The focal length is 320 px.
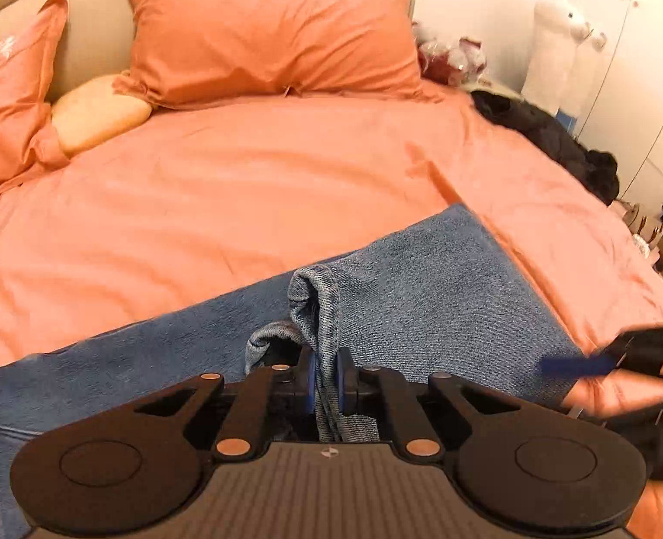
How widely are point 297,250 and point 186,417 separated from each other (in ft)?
0.853

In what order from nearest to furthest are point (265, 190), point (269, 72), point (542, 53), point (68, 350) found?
1. point (68, 350)
2. point (265, 190)
3. point (269, 72)
4. point (542, 53)

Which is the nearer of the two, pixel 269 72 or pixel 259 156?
pixel 259 156

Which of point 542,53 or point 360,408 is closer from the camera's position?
point 360,408

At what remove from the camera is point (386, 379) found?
0.093m

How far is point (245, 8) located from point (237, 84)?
166mm

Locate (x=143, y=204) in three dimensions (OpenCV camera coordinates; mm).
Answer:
(-229, -80, 337)

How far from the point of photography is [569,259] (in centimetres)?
36.9

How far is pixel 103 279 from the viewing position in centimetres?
26.6

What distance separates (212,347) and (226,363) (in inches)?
0.66

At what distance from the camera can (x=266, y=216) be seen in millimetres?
344

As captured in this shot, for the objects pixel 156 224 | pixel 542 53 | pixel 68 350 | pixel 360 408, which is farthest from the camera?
pixel 542 53

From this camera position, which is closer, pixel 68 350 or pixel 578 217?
pixel 68 350

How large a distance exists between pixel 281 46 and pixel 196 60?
16.5 cm

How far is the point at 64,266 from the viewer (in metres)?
0.265

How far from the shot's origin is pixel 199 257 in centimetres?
29.9

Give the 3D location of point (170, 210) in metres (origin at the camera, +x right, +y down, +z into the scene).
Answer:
(-0.187, -0.069, 0.335)

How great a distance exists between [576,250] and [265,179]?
466 mm

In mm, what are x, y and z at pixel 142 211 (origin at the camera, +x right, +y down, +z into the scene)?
(-225, -71, 330)

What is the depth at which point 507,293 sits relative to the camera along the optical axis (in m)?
0.246

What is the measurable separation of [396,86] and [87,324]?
72.0cm

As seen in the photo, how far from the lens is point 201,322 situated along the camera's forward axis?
0.768 ft

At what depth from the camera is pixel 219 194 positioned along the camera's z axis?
359 millimetres
